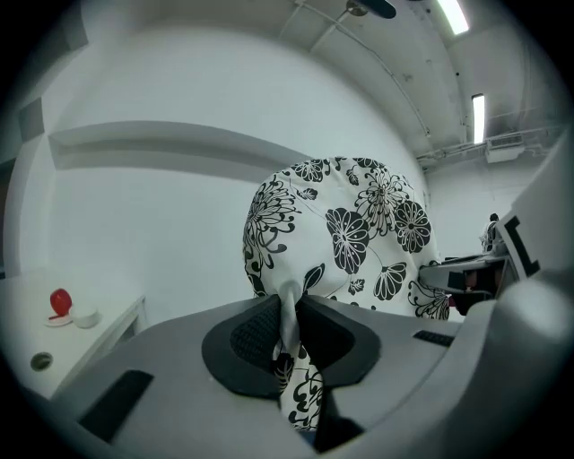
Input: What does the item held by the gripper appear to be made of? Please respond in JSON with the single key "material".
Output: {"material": "fabric"}
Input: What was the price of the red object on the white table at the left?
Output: The price of the red object cannot be determined from the photo.
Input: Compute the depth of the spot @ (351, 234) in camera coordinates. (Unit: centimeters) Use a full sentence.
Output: The photo places the spot @ (351, 234) at a depth of 15.6 centimetres.
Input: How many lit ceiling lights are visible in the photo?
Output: Two lit lights.
